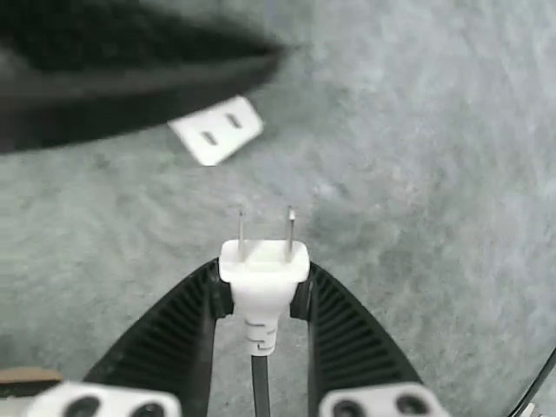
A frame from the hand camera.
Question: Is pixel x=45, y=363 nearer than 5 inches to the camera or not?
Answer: no

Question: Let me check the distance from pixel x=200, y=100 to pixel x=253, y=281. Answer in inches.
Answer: about 3.0 inches

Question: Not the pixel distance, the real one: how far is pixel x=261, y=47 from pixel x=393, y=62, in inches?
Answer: about 2.5 inches

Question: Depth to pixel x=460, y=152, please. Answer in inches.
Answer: about 8.0 inches

